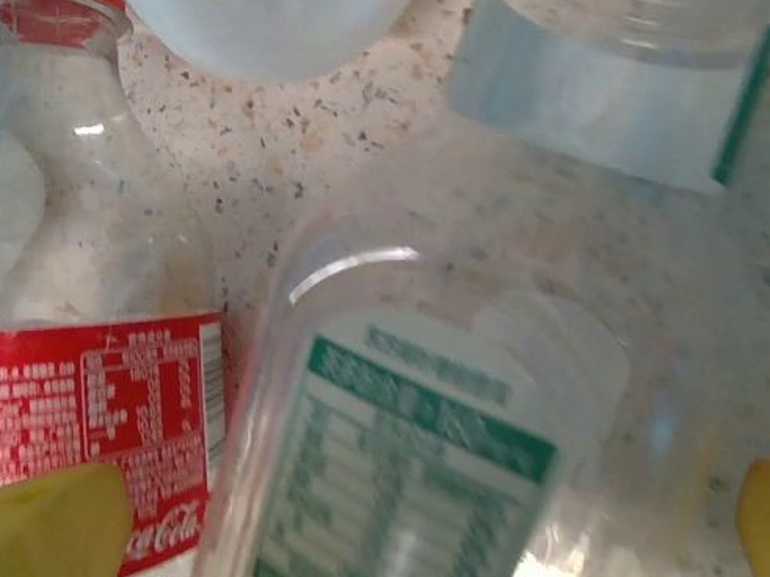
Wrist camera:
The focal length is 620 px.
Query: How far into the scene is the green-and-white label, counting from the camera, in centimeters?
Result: 6.3 cm
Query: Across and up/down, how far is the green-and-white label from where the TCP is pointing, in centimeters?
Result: left 0.2 cm, up 2.4 cm
